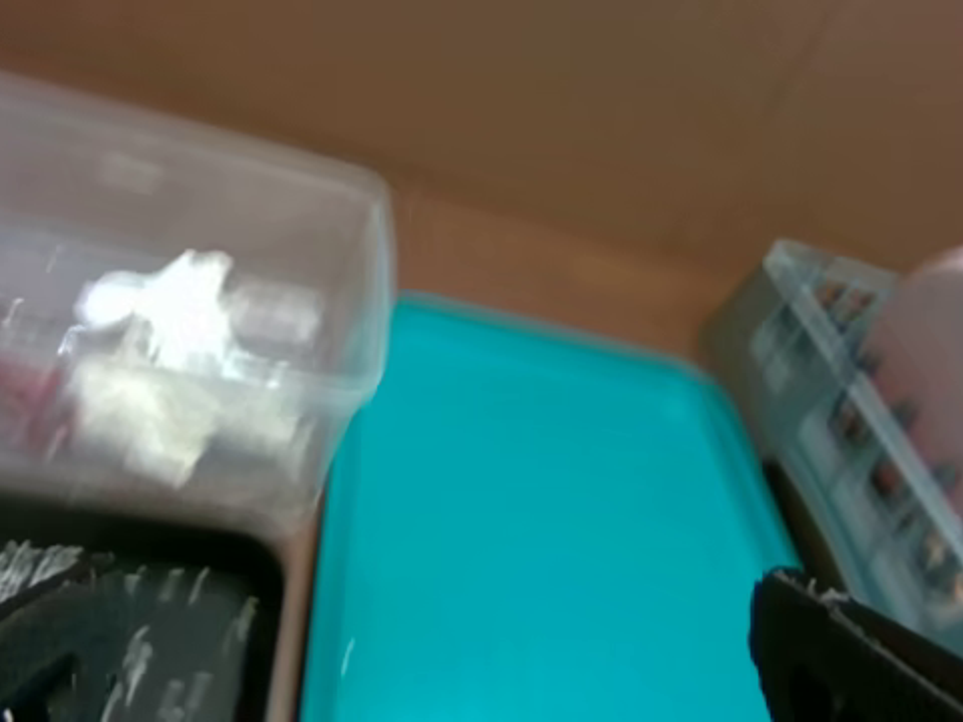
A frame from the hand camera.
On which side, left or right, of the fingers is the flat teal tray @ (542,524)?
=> Right
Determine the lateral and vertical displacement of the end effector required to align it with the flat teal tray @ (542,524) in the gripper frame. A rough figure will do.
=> Right 6 cm, then down 19 cm
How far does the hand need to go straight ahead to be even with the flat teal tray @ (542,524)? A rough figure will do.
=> 24 cm
